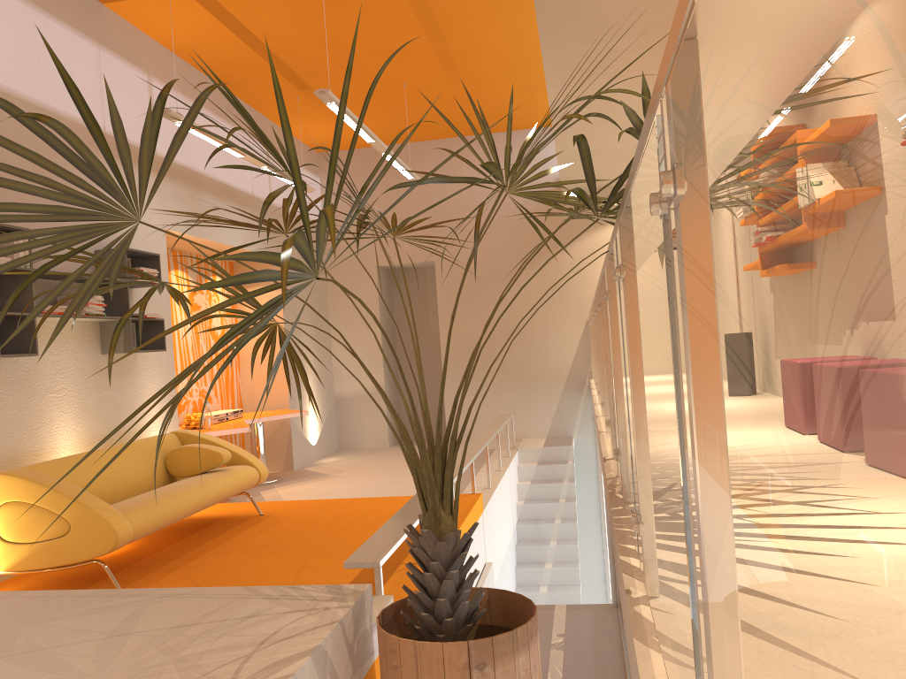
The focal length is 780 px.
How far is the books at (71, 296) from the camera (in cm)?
545.8
